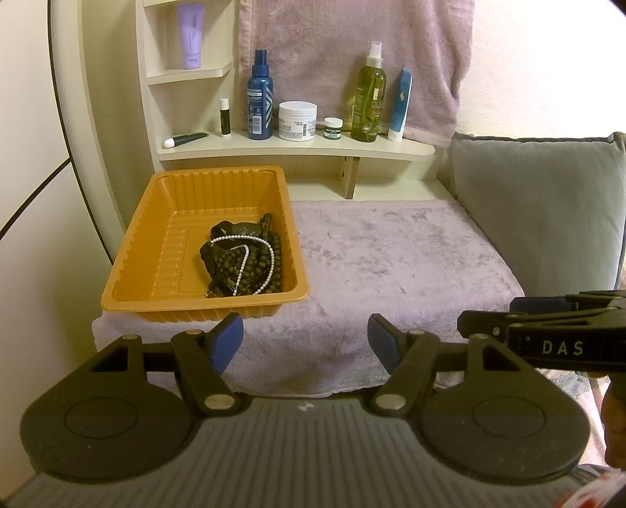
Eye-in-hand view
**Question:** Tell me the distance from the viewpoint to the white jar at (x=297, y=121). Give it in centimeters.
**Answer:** 43.0 cm

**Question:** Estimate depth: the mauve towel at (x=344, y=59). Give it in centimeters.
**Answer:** 41.2 cm

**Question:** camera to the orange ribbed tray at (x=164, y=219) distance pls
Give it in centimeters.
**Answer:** 40.7 cm

